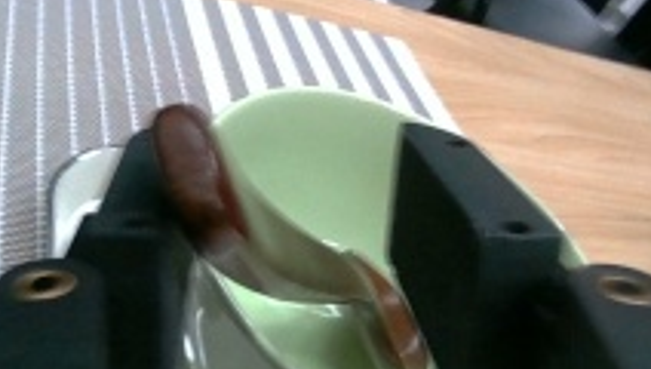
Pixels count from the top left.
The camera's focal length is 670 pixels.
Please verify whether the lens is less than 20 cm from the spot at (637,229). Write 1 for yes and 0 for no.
0
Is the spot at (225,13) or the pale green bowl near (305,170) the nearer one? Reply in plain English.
In the comparison between the spot at (225,13) and the pale green bowl near (305,170), the closer to the camera is the pale green bowl near (305,170).
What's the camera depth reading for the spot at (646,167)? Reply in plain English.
From where the picture was taken, the spot at (646,167) is about 46.0 cm away.
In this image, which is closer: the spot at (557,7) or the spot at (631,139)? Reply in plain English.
Between the spot at (557,7) and the spot at (631,139), the lens is nearest to the spot at (631,139).
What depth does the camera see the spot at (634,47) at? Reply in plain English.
From the lens, the spot at (634,47) is about 132.5 cm away.
